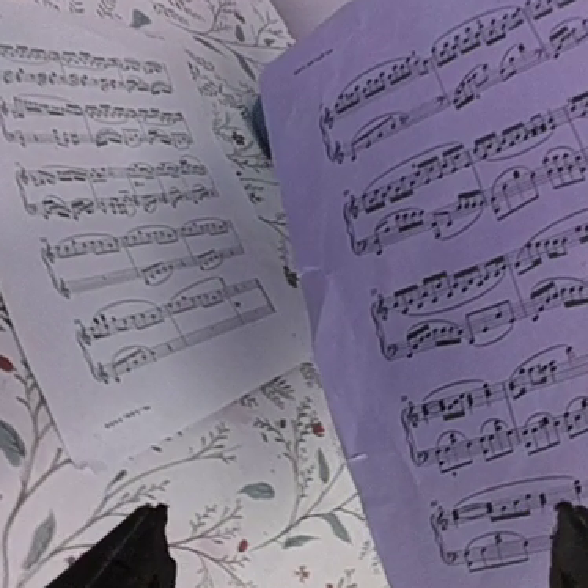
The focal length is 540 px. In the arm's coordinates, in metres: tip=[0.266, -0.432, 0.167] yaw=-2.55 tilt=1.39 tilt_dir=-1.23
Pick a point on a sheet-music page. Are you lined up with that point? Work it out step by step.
Sheet-music page: at (153, 305)
Where the gripper would land if lowered straight down: (36, 581)
Error right in the image ≈ 0.013 m
Error up in the image ≈ 0.157 m
Image right, in the arm's axes = (cos(yaw), sin(yaw)) = (cos(-2.55), sin(-2.55)) = (-0.830, -0.558)
Image up, in the arm's axes = (-sin(yaw), cos(yaw)) = (0.558, -0.830)
Move = error right × image right + error up × image up = 0.013 × (-0.830, -0.558) + 0.157 × (0.558, -0.830) = (0.077, -0.138) m
New position = tip + move = (0.266, -0.432) + (0.077, -0.138) = (0.343, -0.570) m
Distance to move = √(0.077² + (-0.138)²) = 0.158 m
Lined up (within 0.02 m)? 0.158 ≥ 0.02, so no
